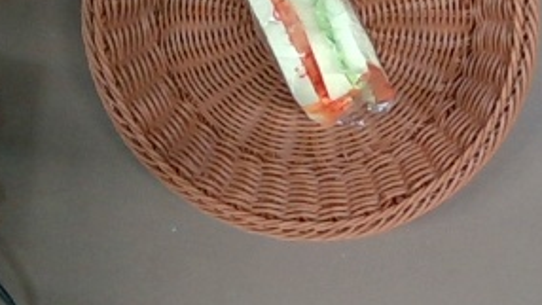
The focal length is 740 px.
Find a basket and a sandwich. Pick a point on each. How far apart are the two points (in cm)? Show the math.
Basket: pixel (480, 65), depth ≈ 49.1 cm
Sandwich: pixel (311, 17), depth ≈ 42.0 cm
Gap in the image plane ≈ 11.3 cm
Depth gap = 49.1 − 42.0 = 7.1 cm
Distance = √(gap in the image plane² + depth gap²) = √(11.3² + 7.1²) = 13.3 cm
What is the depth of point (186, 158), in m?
0.517
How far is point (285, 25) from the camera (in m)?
0.423
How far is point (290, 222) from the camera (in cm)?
50.6
